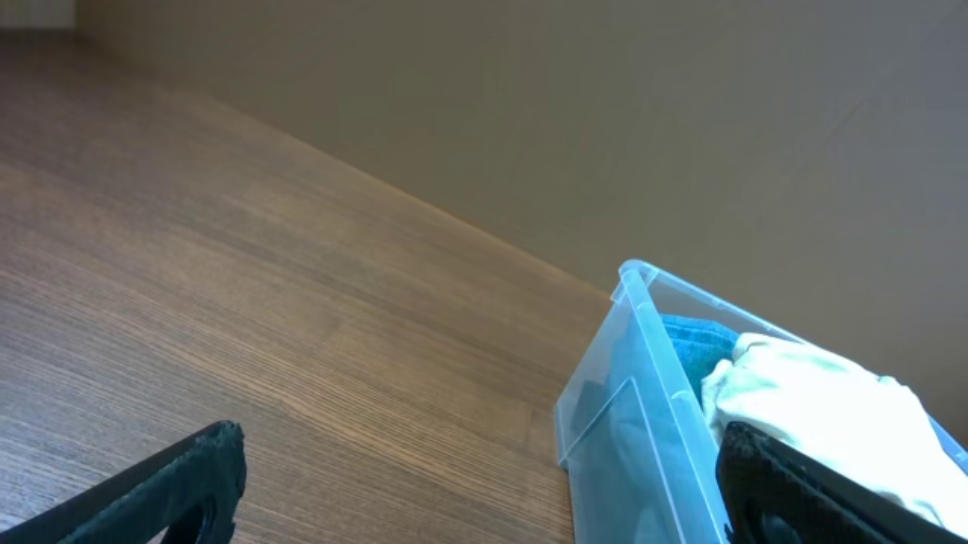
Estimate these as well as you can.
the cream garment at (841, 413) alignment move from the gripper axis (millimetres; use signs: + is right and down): (+217, +134)
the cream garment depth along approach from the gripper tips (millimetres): 157
